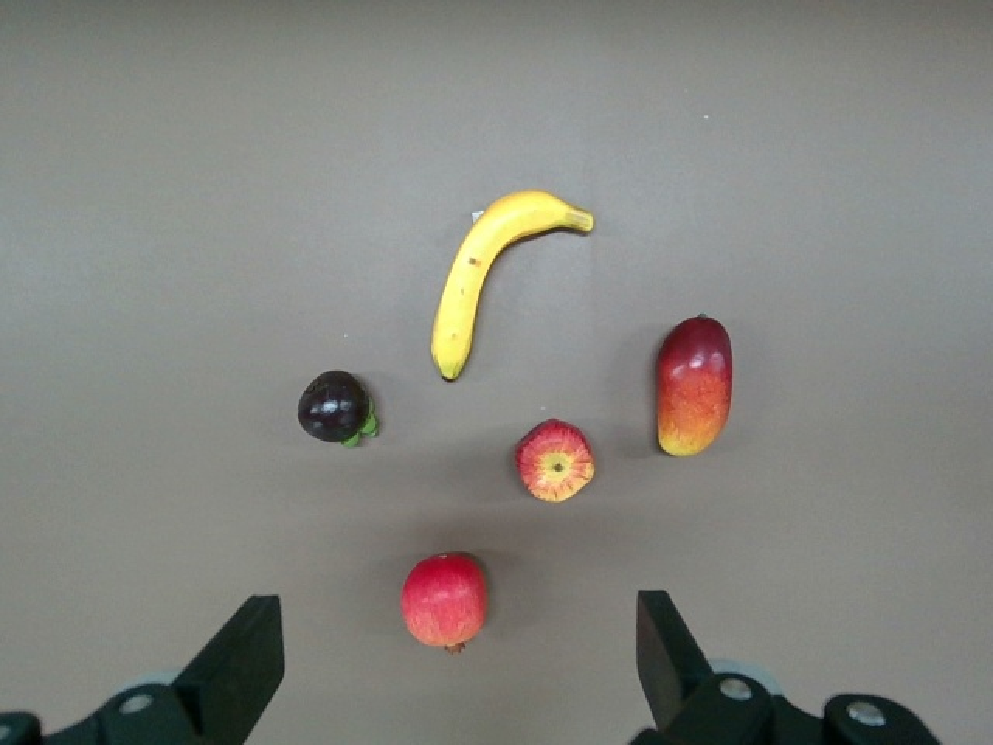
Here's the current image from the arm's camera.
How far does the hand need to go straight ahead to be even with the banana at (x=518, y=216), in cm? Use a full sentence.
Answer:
The along-axis distance from the fingertips to the banana at (x=518, y=216) works out to 35.6cm.
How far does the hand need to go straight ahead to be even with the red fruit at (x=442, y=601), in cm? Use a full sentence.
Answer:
The along-axis distance from the fingertips to the red fruit at (x=442, y=601) works out to 33.1cm.
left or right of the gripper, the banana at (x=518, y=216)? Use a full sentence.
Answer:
With the gripper as reference, the banana at (x=518, y=216) sits to the right.
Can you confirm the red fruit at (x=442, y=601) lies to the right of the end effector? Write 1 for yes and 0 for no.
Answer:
0
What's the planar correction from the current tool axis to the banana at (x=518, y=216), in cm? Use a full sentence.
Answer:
The sideways and vertical offset from the gripper's axis to the banana at (x=518, y=216) is 2.4cm to the right and 16.8cm up.
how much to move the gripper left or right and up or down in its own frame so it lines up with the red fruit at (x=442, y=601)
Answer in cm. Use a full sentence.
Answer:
The alignment correction needed for the red fruit at (x=442, y=601) in the tool frame is 4.0cm to the left and 15.5cm down.
